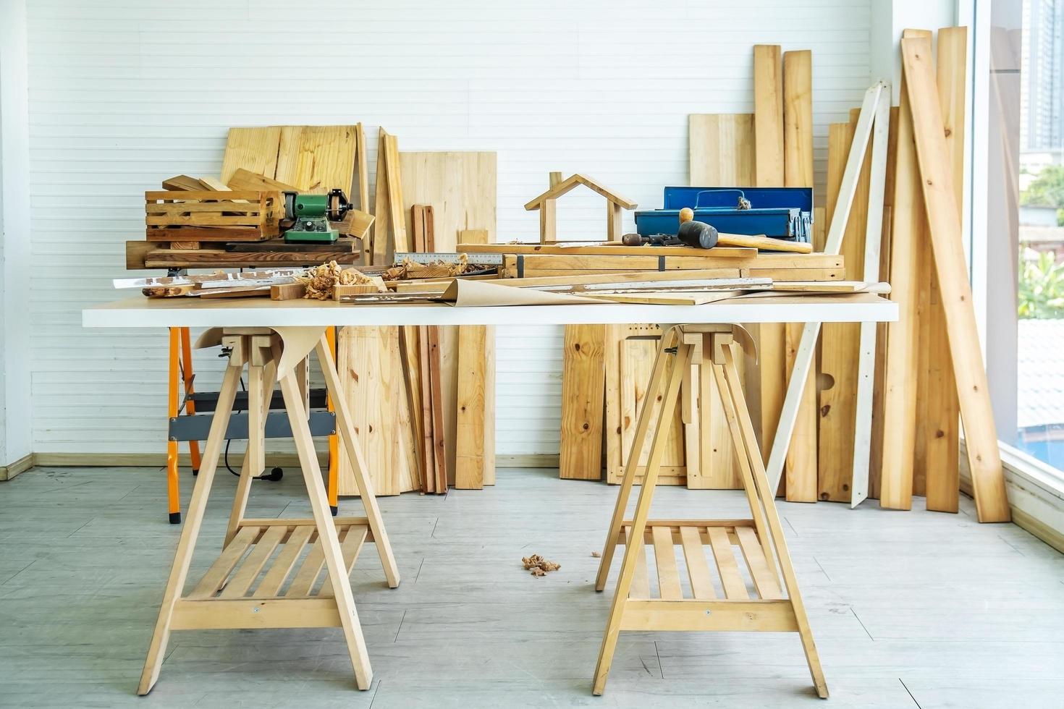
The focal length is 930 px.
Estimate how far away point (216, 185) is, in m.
3.990
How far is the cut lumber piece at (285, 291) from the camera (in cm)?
263.7
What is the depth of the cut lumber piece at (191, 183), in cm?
400.0
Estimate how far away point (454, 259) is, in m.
3.162
